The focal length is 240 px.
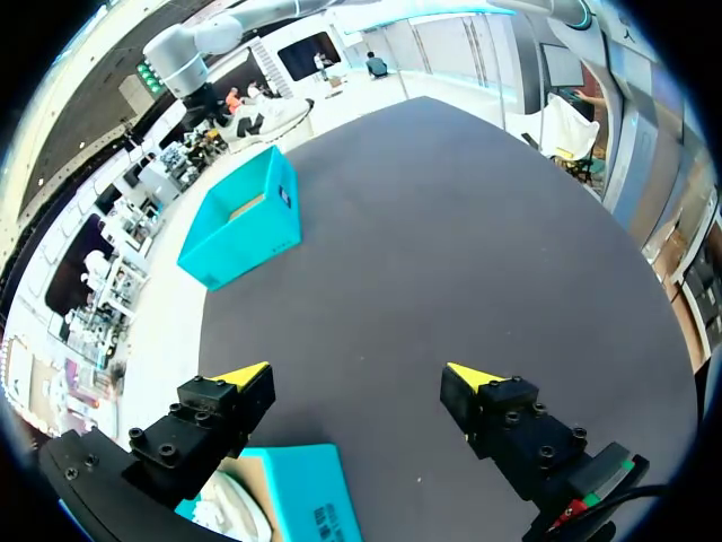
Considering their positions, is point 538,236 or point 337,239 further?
point 337,239

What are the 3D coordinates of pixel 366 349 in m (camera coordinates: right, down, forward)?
(0.010, 0.106, 0.337)

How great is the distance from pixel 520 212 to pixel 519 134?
1.279m

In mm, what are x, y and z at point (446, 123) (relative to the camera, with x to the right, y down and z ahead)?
(278, -488, 613)

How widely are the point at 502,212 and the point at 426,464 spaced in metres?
0.422

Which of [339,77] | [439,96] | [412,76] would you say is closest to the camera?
[439,96]

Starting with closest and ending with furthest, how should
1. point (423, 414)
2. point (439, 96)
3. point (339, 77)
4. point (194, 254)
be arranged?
point (423, 414) → point (194, 254) → point (439, 96) → point (339, 77)

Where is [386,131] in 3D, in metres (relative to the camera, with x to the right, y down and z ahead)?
(0.093, -0.490, 0.700)

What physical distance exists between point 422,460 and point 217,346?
463mm

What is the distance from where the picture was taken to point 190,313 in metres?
1.968

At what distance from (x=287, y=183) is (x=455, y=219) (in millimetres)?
438

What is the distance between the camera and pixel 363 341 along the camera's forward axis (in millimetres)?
345

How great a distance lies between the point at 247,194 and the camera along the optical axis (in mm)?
749

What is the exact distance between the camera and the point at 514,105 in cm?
195.1

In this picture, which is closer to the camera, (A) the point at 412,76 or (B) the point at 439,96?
(B) the point at 439,96

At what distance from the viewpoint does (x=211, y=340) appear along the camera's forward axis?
468mm

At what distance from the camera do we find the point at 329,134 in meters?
0.860

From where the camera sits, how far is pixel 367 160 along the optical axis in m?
0.623

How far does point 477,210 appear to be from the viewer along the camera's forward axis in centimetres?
39.6

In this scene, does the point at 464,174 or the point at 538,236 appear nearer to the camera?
the point at 538,236

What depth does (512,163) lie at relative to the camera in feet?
1.405

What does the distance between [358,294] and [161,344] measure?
110.30 inches

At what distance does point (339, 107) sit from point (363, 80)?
2138 mm
